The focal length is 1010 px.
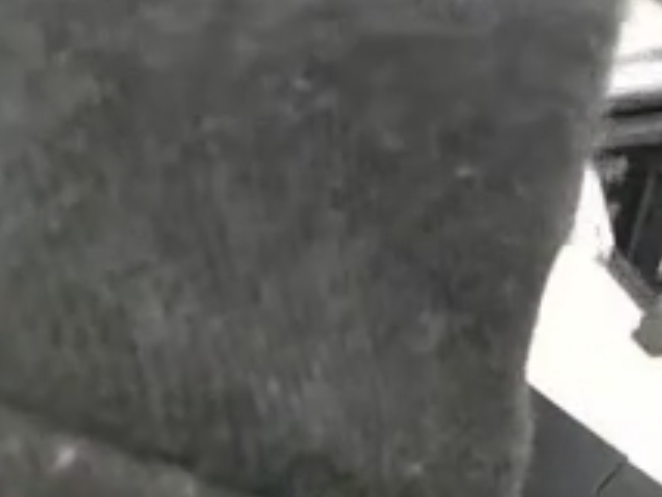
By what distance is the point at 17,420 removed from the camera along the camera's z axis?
6.0 cm

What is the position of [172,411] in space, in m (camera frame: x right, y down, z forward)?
(-0.010, 0.010, 0.063)

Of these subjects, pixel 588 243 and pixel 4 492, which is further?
pixel 588 243

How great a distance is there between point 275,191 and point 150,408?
1.6cm

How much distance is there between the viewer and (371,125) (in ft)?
0.217

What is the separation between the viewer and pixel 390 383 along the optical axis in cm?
6.6

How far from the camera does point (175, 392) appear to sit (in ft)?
0.207

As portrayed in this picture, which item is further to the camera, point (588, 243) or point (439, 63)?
point (588, 243)

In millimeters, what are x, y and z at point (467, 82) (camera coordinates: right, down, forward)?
(9, -11, 67)

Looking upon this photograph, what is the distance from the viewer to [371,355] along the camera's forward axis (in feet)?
0.218

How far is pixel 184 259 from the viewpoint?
0.064 m

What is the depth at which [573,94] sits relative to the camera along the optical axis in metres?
0.068

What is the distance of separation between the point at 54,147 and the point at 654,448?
0.537 meters

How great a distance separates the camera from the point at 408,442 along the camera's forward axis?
0.066 m

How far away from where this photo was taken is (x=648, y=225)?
847 mm

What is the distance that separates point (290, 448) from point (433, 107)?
2.4cm

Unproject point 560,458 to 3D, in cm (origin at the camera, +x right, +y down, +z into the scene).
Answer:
(1.7, 1.6, 7.8)

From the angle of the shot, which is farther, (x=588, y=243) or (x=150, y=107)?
(x=588, y=243)

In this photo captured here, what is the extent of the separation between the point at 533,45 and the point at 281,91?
0.057ft
